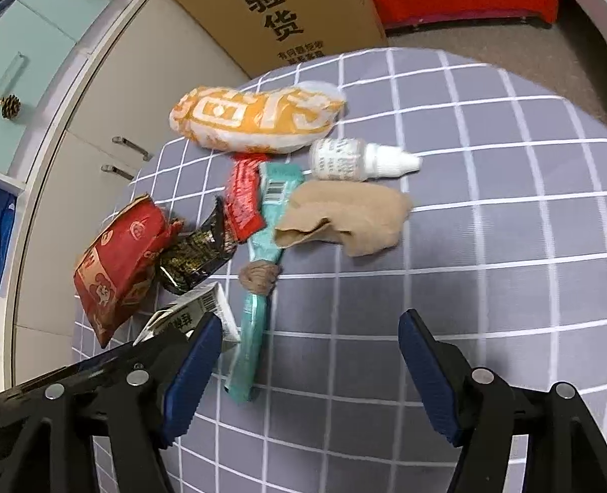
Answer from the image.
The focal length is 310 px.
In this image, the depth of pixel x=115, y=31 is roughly 498 mm.
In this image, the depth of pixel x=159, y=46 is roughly 618 mm.
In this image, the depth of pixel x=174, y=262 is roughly 209 mm.
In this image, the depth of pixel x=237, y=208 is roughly 192 mm.
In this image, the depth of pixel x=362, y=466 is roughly 131 mm.
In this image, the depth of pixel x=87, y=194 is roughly 505 mm.
